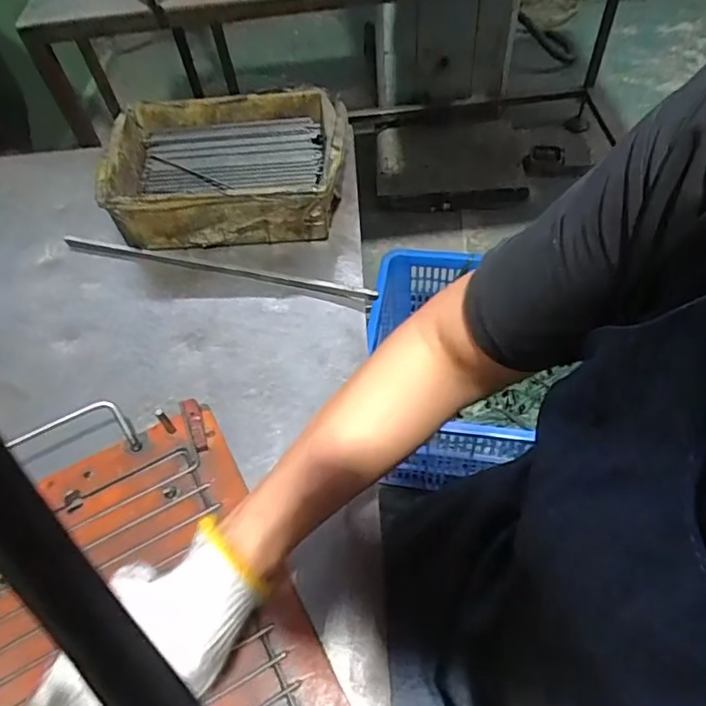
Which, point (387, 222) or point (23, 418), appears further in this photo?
point (387, 222)

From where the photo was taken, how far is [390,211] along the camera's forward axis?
161.7 cm

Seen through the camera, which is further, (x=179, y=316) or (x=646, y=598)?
(x=179, y=316)

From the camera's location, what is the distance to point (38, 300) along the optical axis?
584 mm

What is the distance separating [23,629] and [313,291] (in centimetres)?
36.9

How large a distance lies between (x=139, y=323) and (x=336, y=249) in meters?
0.220

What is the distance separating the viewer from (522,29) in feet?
6.398

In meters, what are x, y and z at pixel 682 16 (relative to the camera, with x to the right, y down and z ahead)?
(1.038, -1.060, 1.742)

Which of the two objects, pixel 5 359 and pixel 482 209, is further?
pixel 482 209

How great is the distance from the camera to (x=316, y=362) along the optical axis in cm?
52.5

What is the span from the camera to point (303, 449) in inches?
13.73

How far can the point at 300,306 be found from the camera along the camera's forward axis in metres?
0.562

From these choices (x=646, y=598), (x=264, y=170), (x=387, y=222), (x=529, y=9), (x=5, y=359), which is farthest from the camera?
(x=529, y=9)

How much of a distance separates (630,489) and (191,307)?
454 mm

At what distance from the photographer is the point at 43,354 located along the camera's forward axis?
538 mm

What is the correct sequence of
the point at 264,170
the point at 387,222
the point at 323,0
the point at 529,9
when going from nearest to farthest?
1. the point at 264,170
2. the point at 323,0
3. the point at 387,222
4. the point at 529,9

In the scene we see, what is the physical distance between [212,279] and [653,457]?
1.530ft

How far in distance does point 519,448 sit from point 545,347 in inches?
25.44

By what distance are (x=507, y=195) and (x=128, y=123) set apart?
118.9cm

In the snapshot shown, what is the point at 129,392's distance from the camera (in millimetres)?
513

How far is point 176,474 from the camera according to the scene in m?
0.454

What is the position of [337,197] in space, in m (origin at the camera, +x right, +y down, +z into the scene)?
(-0.018, -0.181, 0.643)

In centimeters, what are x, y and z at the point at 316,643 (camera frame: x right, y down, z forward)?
(-2.6, 20.2, 38.4)
